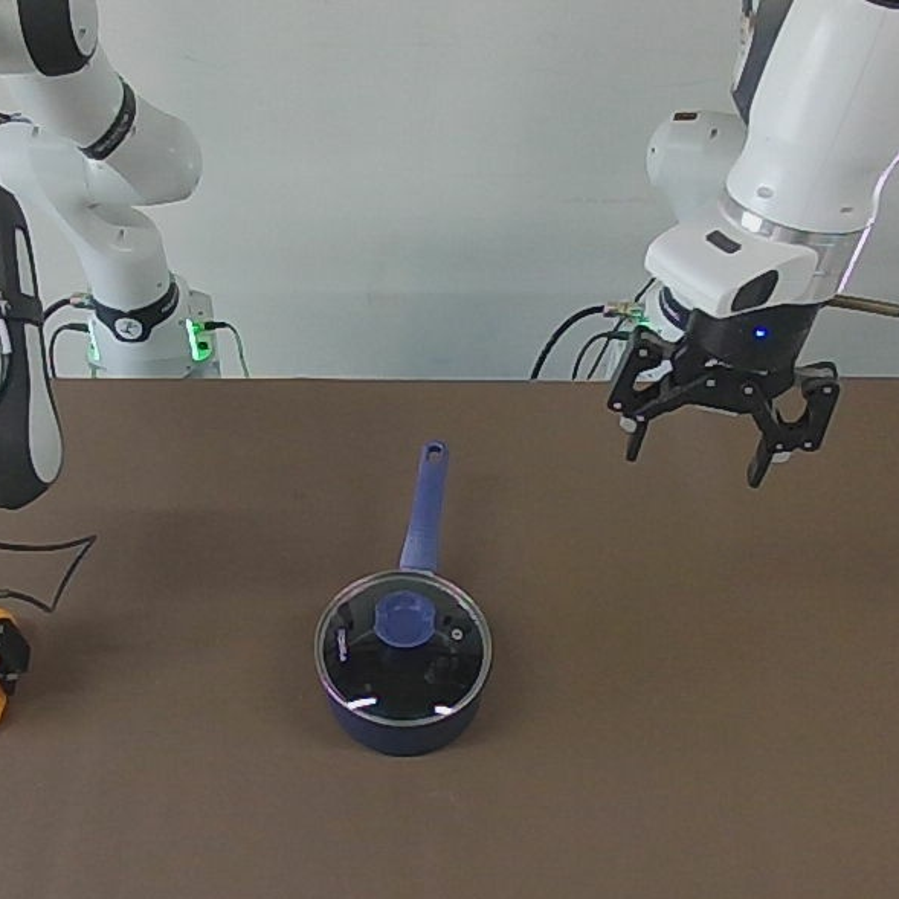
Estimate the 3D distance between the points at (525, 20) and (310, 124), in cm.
39.4
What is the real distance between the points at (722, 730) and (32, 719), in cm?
69.9
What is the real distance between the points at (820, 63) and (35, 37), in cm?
64.1
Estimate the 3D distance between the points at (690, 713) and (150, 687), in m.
0.56
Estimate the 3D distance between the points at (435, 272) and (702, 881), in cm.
136.5
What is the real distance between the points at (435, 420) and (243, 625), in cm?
37.9
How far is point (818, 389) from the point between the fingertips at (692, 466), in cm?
11.0
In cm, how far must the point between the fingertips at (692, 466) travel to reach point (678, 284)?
19.6
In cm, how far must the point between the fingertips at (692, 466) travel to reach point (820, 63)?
29.7
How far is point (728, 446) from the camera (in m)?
1.17
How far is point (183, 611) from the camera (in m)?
1.03
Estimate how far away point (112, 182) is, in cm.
111.2
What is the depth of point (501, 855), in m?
0.87
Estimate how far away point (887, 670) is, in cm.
99.1
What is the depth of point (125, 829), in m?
0.88
